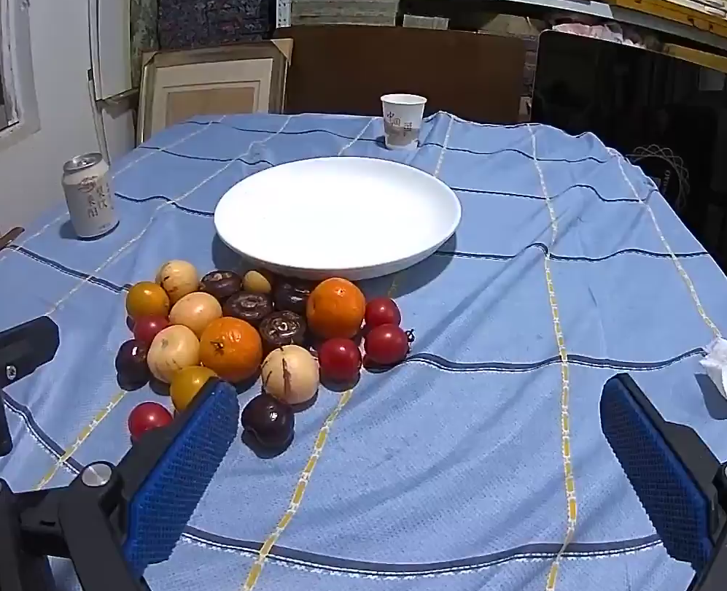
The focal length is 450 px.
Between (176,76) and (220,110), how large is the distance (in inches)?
10.20

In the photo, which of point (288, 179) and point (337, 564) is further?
point (288, 179)

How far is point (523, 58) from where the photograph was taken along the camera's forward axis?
50.80 inches

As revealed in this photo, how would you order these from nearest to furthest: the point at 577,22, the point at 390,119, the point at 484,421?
the point at 484,421 → the point at 390,119 → the point at 577,22

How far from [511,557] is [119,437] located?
251 mm

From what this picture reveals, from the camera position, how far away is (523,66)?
1304 mm

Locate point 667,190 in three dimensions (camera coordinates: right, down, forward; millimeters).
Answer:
(1073, -359, 1298)

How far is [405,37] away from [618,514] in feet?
4.989

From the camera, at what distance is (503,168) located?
2.093 ft

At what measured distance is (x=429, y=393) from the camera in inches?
11.94

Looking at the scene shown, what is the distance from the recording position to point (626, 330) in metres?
0.337

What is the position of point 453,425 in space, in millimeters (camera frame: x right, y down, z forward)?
(57, 85, 280)

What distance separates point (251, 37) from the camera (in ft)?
4.940

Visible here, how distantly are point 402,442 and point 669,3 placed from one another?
161.7cm

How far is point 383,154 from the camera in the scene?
0.687 metres

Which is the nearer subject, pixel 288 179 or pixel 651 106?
pixel 288 179

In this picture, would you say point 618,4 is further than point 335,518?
Yes

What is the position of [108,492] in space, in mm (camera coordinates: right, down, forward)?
(-46, 36, 66)

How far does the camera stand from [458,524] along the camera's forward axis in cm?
21.9

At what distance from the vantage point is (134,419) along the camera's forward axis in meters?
0.254

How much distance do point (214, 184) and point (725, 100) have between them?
1.640 m

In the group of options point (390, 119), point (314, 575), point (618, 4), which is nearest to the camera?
point (314, 575)

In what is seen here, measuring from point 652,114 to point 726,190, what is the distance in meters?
0.457
